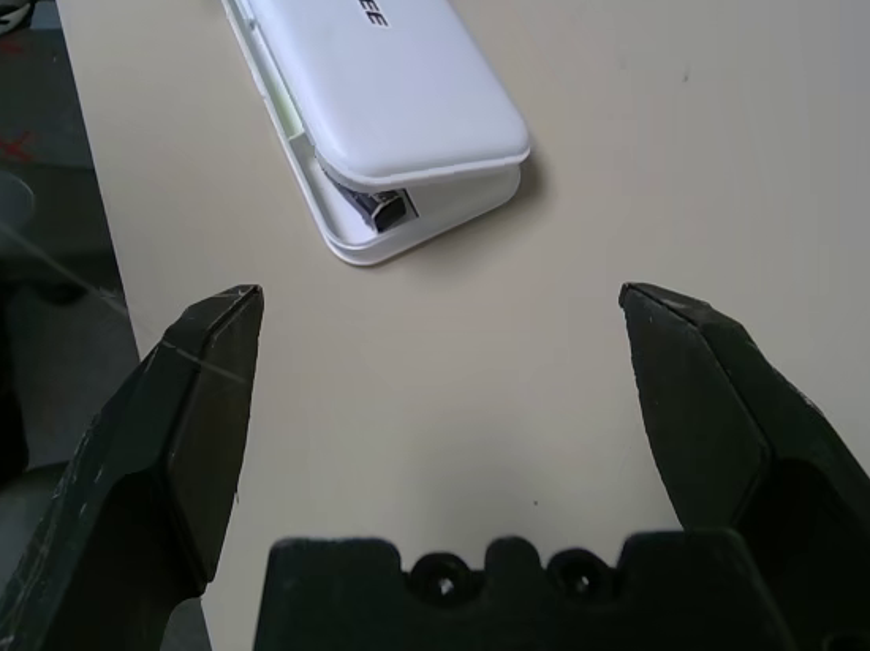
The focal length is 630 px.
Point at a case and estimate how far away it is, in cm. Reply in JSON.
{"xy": [372, 49], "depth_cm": 24.1}
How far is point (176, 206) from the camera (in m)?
0.276
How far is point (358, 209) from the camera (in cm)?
26.0
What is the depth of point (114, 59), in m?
0.309
